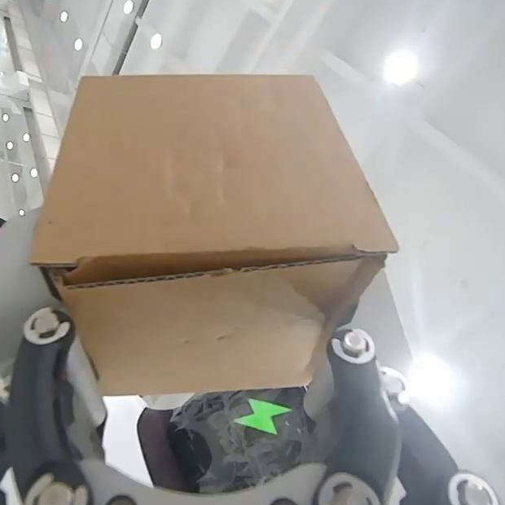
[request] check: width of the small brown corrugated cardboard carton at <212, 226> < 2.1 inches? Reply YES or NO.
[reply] NO
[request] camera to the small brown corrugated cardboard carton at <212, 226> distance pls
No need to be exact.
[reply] Looks like 3 inches.
